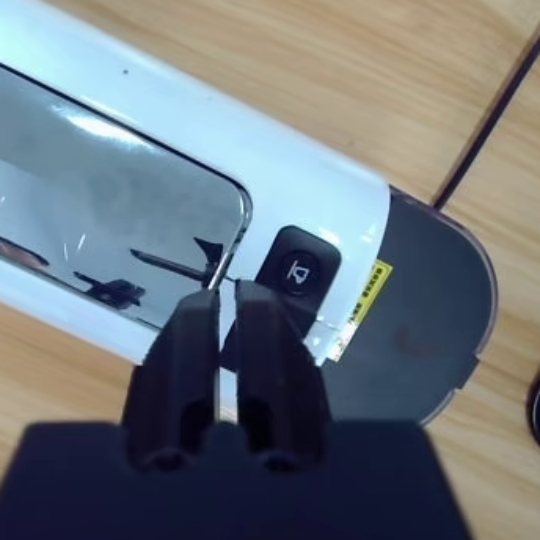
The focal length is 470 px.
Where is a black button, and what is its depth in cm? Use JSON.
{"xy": [300, 266], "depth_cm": 13.2}
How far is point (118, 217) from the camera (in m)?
0.131
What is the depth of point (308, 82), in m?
0.324
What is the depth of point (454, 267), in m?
0.184
